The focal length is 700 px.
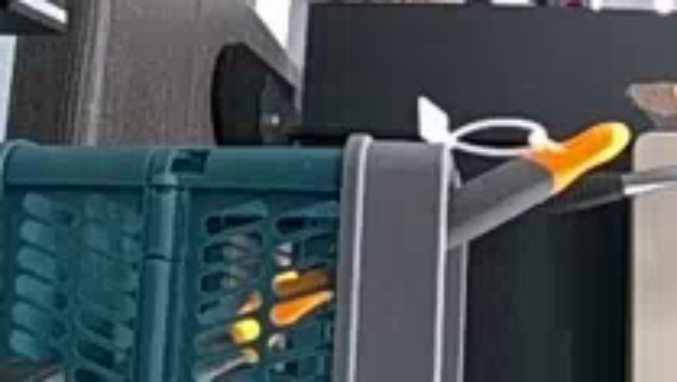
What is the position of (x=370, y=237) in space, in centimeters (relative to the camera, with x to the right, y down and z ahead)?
(1.0, 1.4, 21.4)

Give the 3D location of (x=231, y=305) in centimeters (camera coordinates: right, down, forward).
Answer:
(-3.8, 4.1, 25.0)

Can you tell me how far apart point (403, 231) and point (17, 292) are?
0.154m

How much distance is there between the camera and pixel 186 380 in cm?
24.8

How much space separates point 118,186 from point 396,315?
0.110 meters

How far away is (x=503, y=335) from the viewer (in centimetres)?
54.0

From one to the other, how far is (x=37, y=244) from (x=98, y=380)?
0.057 meters

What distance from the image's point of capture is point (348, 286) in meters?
0.213

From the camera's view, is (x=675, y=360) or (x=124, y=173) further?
(x=675, y=360)

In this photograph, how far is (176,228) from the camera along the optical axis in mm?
245

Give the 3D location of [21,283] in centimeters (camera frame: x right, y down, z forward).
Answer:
(-12.0, 3.5, 26.9)

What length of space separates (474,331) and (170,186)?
362 mm

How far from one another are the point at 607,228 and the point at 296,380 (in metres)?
0.369

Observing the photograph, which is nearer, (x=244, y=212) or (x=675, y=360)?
(x=244, y=212)

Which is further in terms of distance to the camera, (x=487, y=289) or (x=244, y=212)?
(x=487, y=289)

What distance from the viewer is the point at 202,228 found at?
0.249m

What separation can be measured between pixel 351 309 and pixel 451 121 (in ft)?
1.312

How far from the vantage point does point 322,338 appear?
234 mm

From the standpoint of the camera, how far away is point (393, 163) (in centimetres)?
21.6

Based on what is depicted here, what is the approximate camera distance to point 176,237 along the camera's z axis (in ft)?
0.805

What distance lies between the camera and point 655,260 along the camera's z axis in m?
0.490
